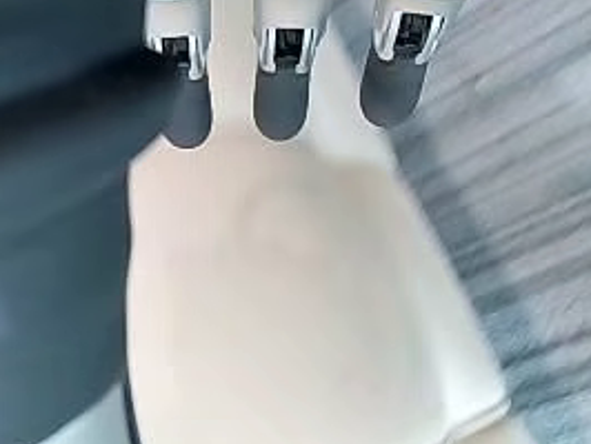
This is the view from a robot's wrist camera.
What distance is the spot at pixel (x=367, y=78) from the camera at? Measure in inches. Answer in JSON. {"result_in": 7.0}
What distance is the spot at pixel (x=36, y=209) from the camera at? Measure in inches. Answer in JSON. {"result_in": 2.3}
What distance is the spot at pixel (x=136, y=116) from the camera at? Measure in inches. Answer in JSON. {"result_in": 2.4}
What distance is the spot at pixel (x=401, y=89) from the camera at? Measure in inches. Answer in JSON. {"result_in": 6.8}
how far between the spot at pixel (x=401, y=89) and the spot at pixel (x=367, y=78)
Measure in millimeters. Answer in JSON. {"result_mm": 10}
